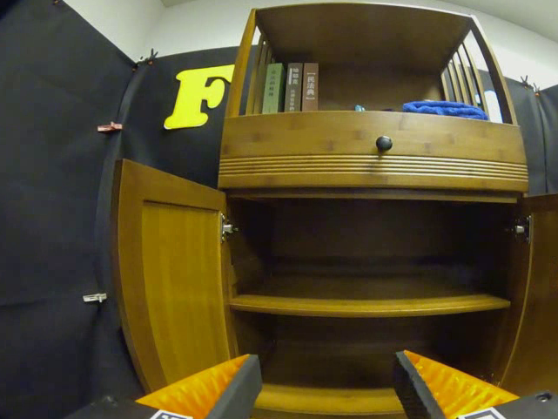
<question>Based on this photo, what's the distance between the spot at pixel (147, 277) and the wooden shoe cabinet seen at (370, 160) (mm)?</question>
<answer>372</answer>
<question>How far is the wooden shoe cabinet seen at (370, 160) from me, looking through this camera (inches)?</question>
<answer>16.9</answer>
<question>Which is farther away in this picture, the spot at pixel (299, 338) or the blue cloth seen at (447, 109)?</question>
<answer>spot at pixel (299, 338)</answer>
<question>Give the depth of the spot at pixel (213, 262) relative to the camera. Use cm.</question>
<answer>43.9</answer>
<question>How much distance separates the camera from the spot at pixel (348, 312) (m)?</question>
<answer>0.425</answer>
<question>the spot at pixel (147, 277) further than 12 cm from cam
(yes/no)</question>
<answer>yes</answer>
